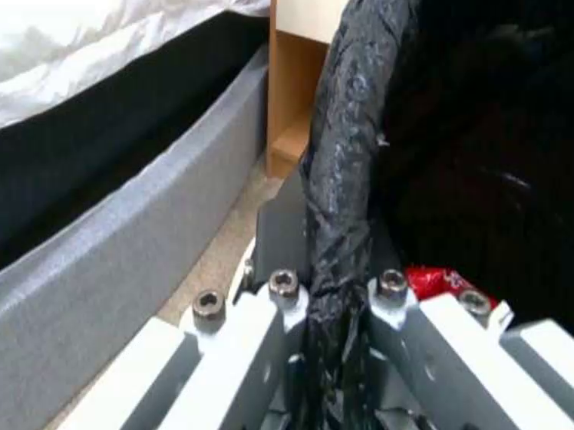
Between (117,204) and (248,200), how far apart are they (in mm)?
368

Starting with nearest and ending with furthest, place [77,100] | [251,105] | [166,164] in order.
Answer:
1. [77,100]
2. [166,164]
3. [251,105]

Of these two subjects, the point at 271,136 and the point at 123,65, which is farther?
the point at 271,136

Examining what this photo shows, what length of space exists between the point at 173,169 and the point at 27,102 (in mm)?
229

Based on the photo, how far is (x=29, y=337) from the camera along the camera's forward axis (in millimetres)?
447

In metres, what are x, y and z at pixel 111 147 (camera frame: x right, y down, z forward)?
(-0.261, -0.076, 0.546)

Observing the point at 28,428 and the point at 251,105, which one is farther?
the point at 251,105

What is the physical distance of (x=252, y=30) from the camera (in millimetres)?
794

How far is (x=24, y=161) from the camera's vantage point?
0.438m

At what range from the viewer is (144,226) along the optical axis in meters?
0.549

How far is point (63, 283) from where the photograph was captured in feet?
1.509

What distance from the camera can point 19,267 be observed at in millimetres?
437

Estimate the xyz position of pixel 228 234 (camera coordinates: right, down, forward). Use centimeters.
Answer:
(-12.3, 3.0, 78.3)

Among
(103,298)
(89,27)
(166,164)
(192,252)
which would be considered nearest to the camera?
(89,27)

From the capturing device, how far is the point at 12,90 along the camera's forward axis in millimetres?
365

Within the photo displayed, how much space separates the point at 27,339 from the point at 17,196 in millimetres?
130

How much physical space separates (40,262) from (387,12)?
47.4cm

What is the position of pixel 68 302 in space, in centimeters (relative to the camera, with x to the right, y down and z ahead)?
(-28.2, 8.4, 47.7)

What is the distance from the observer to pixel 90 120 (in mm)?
502

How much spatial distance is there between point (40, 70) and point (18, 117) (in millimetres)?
44

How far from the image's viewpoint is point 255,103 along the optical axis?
0.815m

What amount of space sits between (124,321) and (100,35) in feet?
1.058

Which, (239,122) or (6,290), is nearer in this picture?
(6,290)
